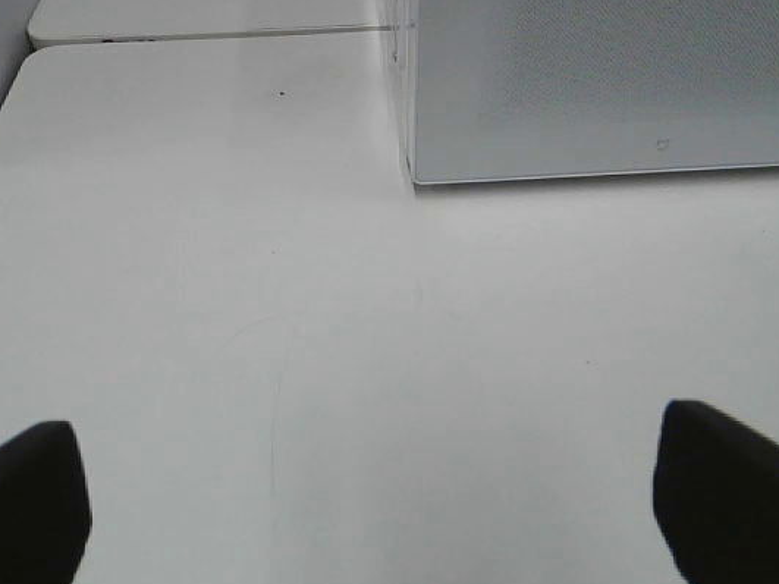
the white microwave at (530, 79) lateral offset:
Right by 4.2 inches
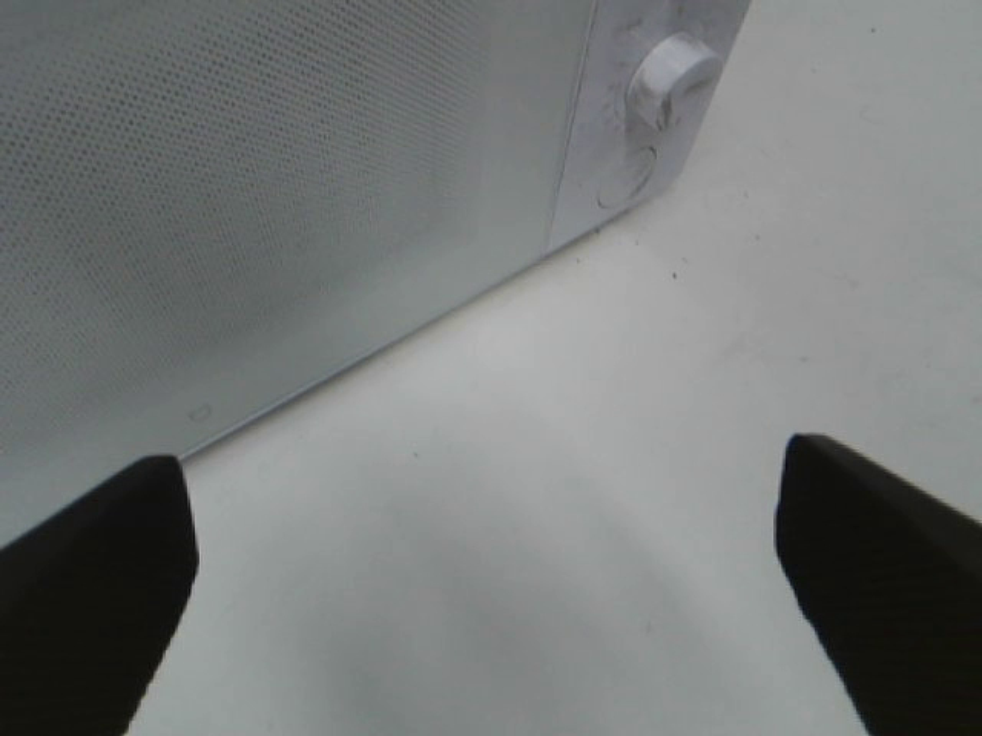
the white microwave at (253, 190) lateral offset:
Left by 2.8 inches
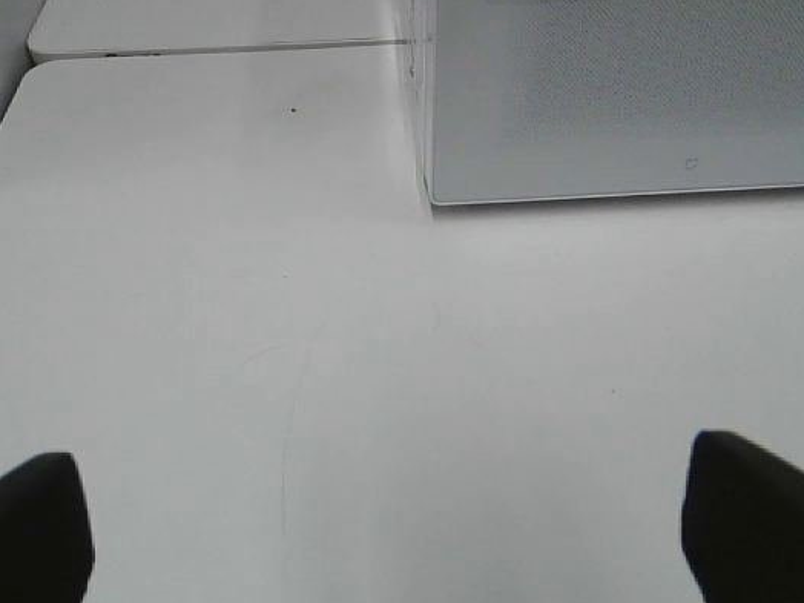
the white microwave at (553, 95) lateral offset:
Right by 4.2 inches
